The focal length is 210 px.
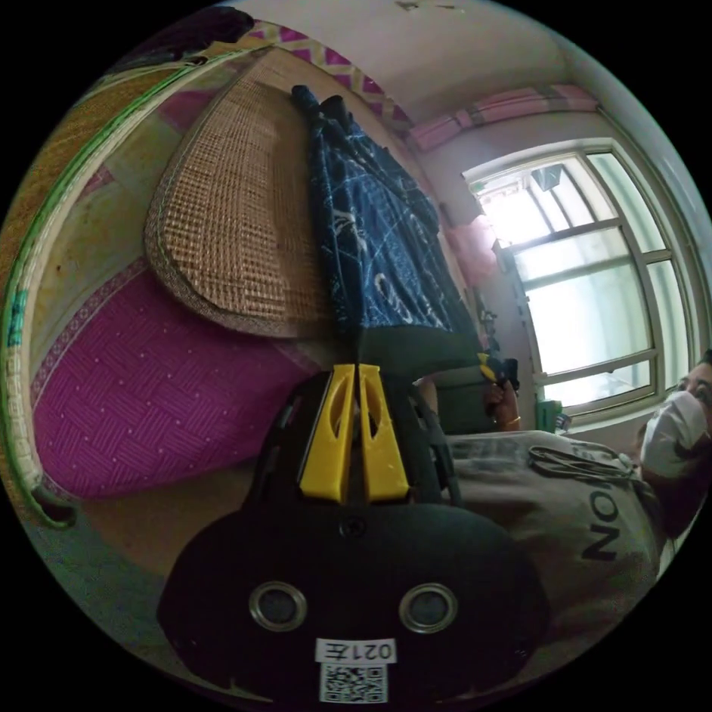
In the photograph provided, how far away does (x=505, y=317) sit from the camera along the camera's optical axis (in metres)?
1.551

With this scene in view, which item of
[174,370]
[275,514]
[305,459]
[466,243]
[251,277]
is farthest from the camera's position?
[466,243]

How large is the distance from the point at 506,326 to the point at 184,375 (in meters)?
2.023

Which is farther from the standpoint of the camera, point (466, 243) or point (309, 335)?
point (466, 243)

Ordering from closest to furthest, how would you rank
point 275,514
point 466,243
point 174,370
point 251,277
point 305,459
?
point 275,514 → point 305,459 → point 174,370 → point 251,277 → point 466,243

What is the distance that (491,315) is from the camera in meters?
1.350

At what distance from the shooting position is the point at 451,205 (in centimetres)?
161.9

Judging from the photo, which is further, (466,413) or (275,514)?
(466,413)

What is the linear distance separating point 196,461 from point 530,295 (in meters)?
2.267

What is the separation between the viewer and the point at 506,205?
4.879 feet

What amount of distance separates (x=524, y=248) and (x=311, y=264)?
86.97 inches

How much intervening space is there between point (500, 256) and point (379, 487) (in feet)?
7.019

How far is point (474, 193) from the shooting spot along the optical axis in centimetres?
152.9

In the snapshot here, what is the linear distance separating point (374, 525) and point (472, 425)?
194.7cm

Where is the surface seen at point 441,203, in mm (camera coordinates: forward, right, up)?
(1646, 803, 1465)

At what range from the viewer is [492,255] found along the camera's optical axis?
1.228 m

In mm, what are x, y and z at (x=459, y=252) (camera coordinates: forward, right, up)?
(1273, 703, 722)

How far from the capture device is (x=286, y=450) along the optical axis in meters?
0.072

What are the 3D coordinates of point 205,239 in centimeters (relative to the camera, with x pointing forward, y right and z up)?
(14.0, -12.7, 9.9)

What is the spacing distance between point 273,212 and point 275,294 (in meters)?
0.112

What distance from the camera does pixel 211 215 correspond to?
14.5cm

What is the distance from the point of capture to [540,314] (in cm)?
145.6

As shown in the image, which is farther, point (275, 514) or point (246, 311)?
point (246, 311)
